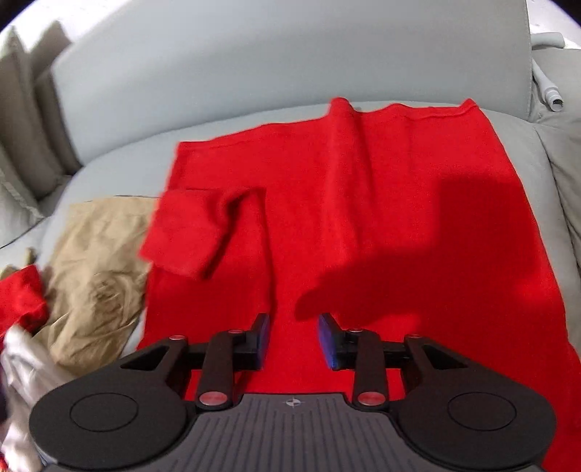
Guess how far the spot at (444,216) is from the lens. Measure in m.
0.212m
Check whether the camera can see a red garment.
Yep
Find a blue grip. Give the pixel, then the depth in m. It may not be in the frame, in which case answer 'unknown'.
unknown
